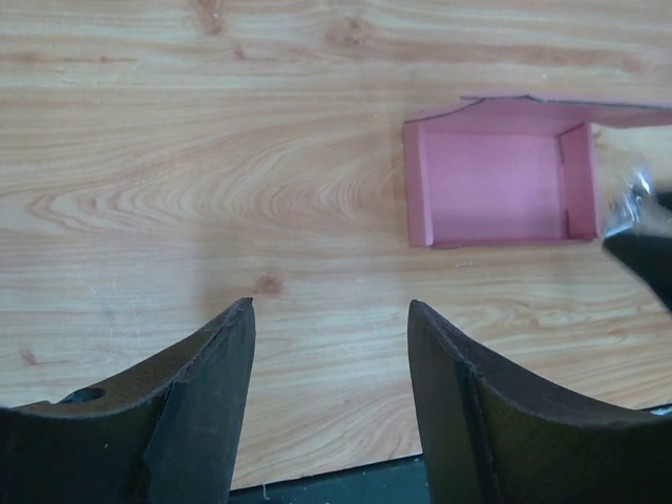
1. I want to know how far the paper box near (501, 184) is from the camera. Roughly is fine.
approximately 32cm
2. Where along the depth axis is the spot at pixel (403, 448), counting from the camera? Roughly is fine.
approximately 28cm
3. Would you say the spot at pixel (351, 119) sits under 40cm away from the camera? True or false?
true
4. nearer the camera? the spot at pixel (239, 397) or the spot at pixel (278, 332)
the spot at pixel (239, 397)
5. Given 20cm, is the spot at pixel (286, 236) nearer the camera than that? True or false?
false
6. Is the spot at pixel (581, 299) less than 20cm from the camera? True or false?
false
